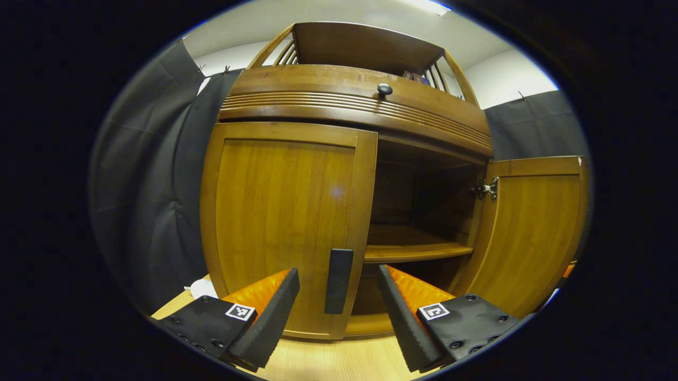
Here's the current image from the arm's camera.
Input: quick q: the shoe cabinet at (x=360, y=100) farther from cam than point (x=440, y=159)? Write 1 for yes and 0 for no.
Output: 0
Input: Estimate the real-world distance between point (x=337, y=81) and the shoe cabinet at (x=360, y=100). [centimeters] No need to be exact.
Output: 6 centimeters
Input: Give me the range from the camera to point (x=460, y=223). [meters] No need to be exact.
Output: 0.33 meters
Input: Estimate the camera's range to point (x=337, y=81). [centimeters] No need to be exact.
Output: 24 centimeters
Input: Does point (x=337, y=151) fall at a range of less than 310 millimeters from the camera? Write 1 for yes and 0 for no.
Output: 1
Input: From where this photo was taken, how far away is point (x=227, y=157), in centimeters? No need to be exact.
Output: 23 centimeters
